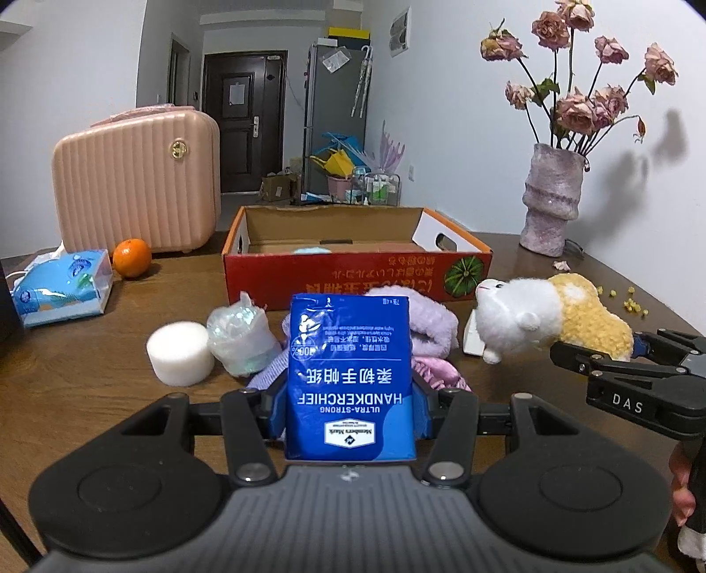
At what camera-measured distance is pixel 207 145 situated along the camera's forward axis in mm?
435

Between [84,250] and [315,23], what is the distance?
4.655 m

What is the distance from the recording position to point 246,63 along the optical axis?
356.1 centimetres

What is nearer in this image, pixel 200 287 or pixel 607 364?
pixel 607 364

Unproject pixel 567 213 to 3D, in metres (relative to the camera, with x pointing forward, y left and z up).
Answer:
(0.567, -0.450, 0.170)

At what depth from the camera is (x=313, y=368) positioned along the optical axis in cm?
12.7

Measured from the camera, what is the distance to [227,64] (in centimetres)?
349.9

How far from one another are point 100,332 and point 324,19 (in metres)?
4.735

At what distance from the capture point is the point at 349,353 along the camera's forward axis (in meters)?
0.130

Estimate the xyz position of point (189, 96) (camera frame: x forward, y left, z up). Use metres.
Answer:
(3.146, 1.988, 2.427)

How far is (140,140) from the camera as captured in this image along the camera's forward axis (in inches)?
15.02

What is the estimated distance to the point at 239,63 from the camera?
3.533 m

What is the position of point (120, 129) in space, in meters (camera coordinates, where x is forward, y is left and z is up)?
(0.362, 0.350, 0.251)

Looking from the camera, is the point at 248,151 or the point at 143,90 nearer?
the point at 143,90

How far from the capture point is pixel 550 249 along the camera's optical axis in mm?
621

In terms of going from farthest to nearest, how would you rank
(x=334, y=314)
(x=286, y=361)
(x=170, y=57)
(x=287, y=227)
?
(x=170, y=57) → (x=287, y=227) → (x=286, y=361) → (x=334, y=314)

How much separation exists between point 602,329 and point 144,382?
370 mm

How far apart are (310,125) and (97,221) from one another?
2671mm

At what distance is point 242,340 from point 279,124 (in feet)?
15.370

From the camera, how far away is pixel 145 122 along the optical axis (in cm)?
37.2

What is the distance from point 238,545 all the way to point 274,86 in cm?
491.2

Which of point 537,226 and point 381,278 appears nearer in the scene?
point 381,278

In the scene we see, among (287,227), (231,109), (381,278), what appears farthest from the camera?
(231,109)
